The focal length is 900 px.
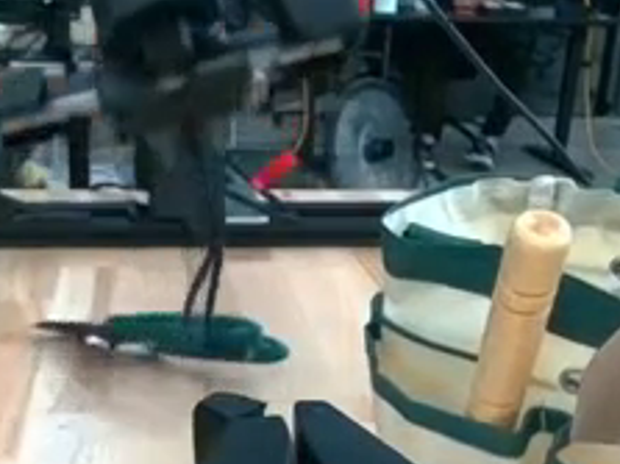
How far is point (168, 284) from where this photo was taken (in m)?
0.663

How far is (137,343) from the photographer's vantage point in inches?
21.14

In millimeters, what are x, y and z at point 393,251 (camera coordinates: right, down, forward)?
(30, 8, 340)

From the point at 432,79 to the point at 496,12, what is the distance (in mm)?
418

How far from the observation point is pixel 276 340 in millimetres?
543

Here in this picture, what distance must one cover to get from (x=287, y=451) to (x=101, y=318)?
0.532 metres

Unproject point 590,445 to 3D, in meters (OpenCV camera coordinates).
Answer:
(0.081, 0.063, 0.268)

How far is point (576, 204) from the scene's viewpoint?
36.9 cm

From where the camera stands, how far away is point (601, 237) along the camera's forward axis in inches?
14.12

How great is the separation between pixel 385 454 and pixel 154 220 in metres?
0.679

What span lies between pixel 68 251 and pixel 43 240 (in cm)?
2.9

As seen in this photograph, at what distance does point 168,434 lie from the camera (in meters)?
0.461

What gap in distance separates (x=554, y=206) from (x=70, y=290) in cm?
38.2

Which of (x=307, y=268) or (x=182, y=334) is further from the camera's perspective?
(x=307, y=268)

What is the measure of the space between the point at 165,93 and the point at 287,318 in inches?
9.71

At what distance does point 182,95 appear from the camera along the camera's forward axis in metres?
0.415

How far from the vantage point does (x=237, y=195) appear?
773 millimetres

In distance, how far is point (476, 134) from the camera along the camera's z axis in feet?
15.087

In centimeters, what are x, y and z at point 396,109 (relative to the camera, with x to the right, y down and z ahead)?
(33.0, -48.0, 367.3)

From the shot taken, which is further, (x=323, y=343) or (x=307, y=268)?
(x=307, y=268)
